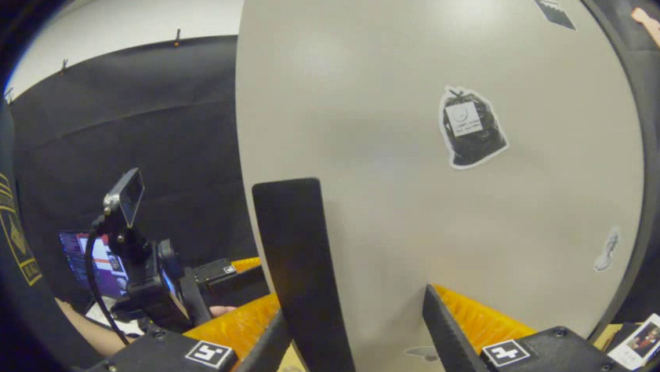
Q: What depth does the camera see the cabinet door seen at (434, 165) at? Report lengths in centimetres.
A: approx. 12.6 cm
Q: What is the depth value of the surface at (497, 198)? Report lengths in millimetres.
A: approx. 123 mm
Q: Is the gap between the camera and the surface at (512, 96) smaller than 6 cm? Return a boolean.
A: false
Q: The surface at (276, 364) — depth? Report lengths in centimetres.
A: approx. 8.4 cm
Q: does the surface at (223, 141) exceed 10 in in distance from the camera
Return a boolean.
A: true
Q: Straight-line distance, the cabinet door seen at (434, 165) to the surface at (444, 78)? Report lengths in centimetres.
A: approx. 6.1 cm
